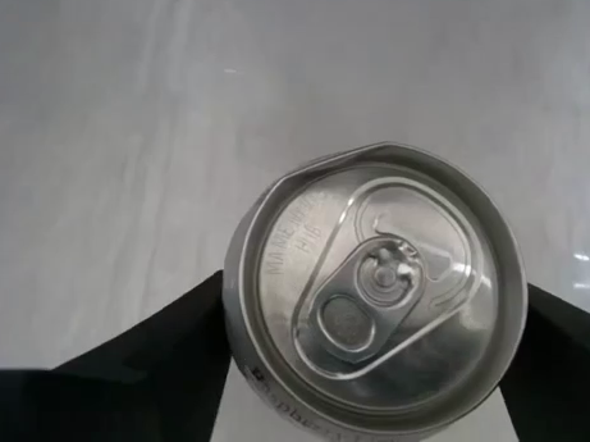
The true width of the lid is 5 centimetres.
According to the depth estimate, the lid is 8 centimetres from the camera.
